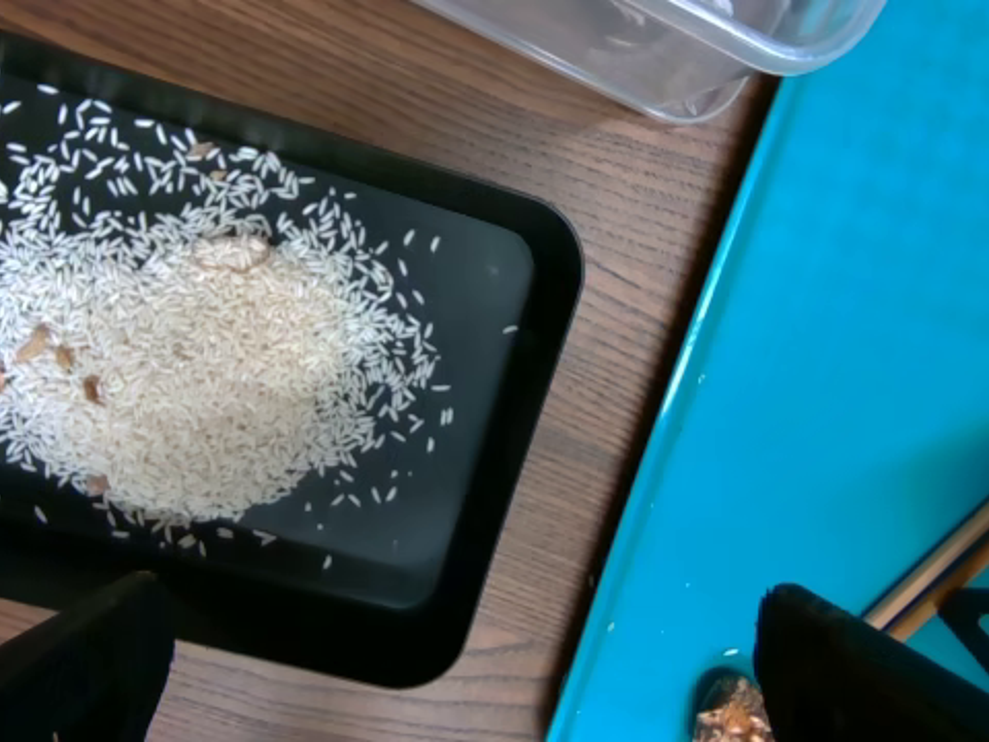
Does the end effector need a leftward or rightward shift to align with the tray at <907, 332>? right
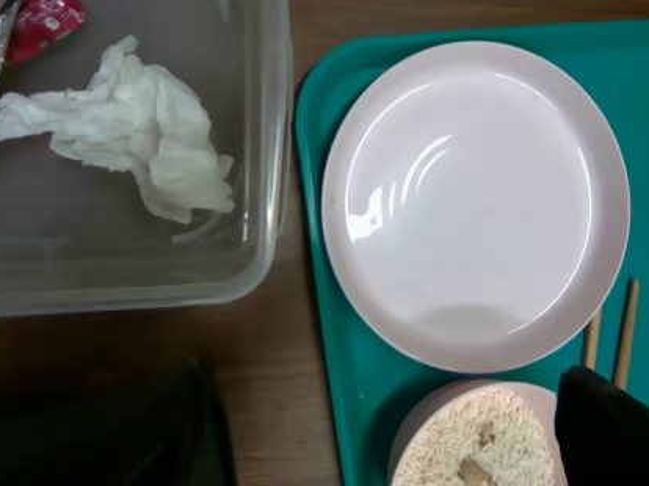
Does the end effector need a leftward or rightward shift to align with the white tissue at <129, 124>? left
